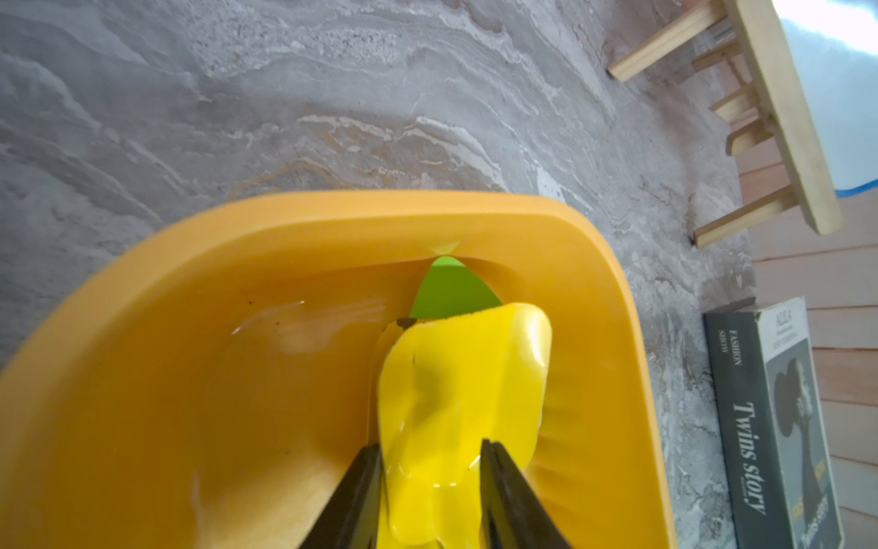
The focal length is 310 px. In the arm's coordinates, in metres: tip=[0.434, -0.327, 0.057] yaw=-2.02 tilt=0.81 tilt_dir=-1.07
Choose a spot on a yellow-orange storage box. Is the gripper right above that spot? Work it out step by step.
Yellow-orange storage box: pixel (380, 209)
Going straight down, the gripper lands at: (420, 448)
Gap right in the picture ~ -0.028 m
Gap up in the picture ~ 0.060 m
Picture right, in the arm's axes = (cos(yaw), sin(yaw)) = (cos(-2.02), sin(-2.02)) = (-0.434, -0.901)
Picture up, in the arm's axes = (-sin(yaw), cos(yaw)) = (0.901, -0.434)
Move = gap right * picture right + gap up * picture up = -0.028 * (-0.434, -0.901) + 0.060 * (0.901, -0.434) = (0.066, -0.001) m
Target = tip + move = (0.434, -0.327) + (0.066, -0.001) = (0.500, -0.328) m
Length of the move = sqrt(0.066**2 + (-0.001)**2) = 0.066 m
Lined up (within 0.02 m)? 0.066 >= 0.02, so no
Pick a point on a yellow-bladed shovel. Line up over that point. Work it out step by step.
Yellow-bladed shovel: pixel (457, 379)
Going straight down, the gripper lands at: (420, 448)
Gap right in the picture ~ 0.011 m
Gap up in the picture ~ 0.020 m
Picture right, in the arm's axes = (cos(yaw), sin(yaw)) = (cos(-2.02), sin(-2.02)) = (-0.434, -0.901)
Picture up, in the arm's axes = (-sin(yaw), cos(yaw)) = (0.901, -0.434)
Move = gap right * picture right + gap up * picture up = 0.011 * (-0.434, -0.901) + 0.020 * (0.901, -0.434) = (0.013, -0.019) m
Target = tip + move = (0.434, -0.327) + (0.013, -0.019) = (0.447, -0.346) m
Length of the move = sqrt(0.013**2 + (-0.019)**2) = 0.023 m
Lined up before the move (within 0.02 m)? 0.023 >= 0.02, so no
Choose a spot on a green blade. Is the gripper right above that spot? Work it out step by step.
Green blade: pixel (451, 290)
Going straight down, the gripper lands at: (420, 448)
Gap right in the picture ~ 0.021 m
Gap up in the picture ~ 0.051 m
Picture right, in the arm's axes = (cos(yaw), sin(yaw)) = (cos(-2.02), sin(-2.02)) = (-0.434, -0.901)
Picture up, in the arm's axes = (-sin(yaw), cos(yaw)) = (0.901, -0.434)
Move = gap right * picture right + gap up * picture up = 0.021 * (-0.434, -0.901) + 0.051 * (0.901, -0.434) = (0.037, -0.041) m
Target = tip + move = (0.434, -0.327) + (0.037, -0.041) = (0.471, -0.368) m
Length of the move = sqrt(0.037**2 + (-0.041)**2) = 0.055 m
Lined up (within 0.02 m)? 0.055 >= 0.02, so no
